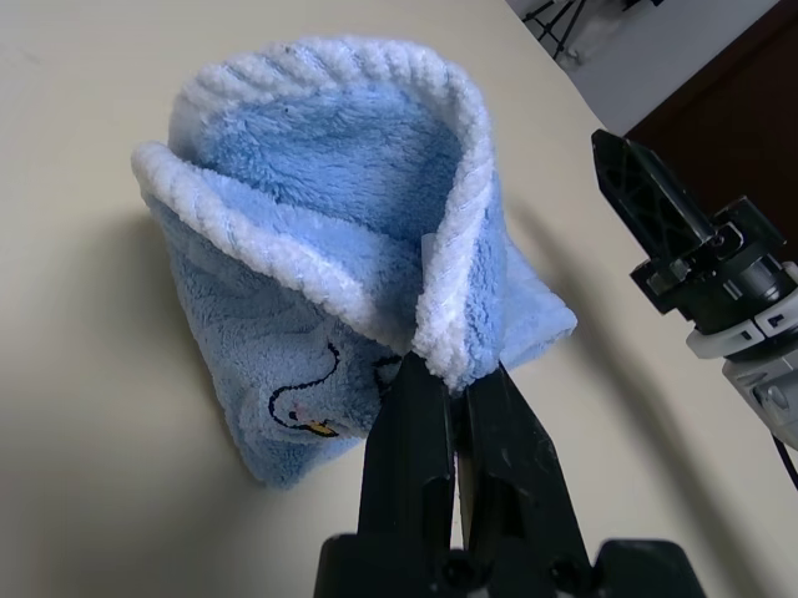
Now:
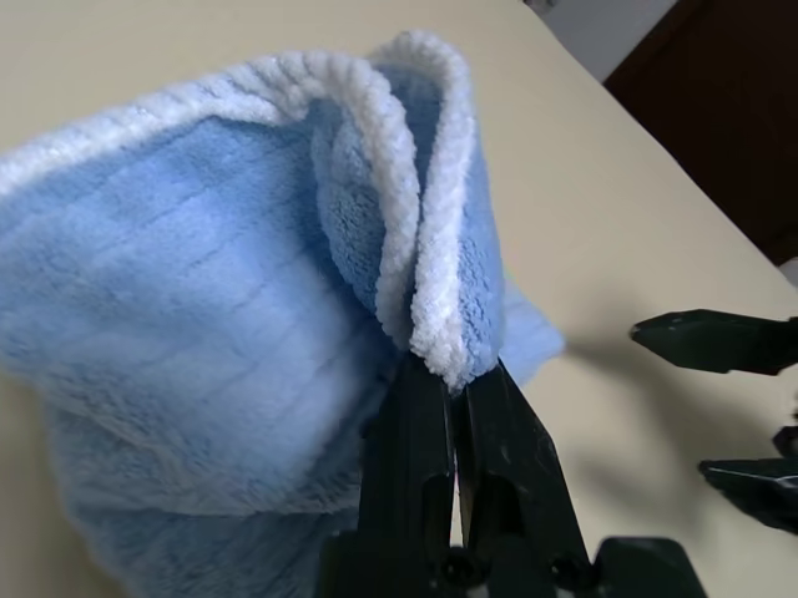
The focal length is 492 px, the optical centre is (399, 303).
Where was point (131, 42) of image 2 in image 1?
[295, 36]
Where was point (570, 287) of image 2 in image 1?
[592, 271]
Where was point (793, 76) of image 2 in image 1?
out of view
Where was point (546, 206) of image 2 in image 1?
[579, 210]
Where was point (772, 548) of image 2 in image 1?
[728, 485]
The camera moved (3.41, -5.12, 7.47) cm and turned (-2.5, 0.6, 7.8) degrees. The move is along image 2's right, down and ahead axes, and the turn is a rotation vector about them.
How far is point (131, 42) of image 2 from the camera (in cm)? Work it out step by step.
Same point in image 1: (295, 36)
Lens distortion: small
Without the rotation = (295, 36) rotated by (2.5, -0.6, -7.8) degrees = (249, 24)
Parallax in x = 249 − 131 = 118 px
Pixels from centre = 249 − 399 = -150 px
Depth = (focal length × move right − pixels from centre × move ahead) / parallax = (492 × 3.41 − (-150) × 7.47) / 118 = (1677.72 − (-1120.5)) / 118 = 2798.22 / 118 = 23.7 cm
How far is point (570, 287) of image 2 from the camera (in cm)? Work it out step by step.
Same point in image 1: (592, 271)
Lens distortion: small
Without the rotation = (592, 271) rotated by (2.5, -0.6, -7.8) degrees = (579, 224)
Parallax in y = 224 − 287 = -63 px
Pixels from centre = 224 − 303 = -79 px
Depth = (focal length × move down − pixels from centre × move ahead) / parallax = (492 × (-5.12) − (-79) × 7.47) / (-63) = (-2519.04 − (-590.13)) / (-63) = -1928.91 / (-63) = 30.6 cm
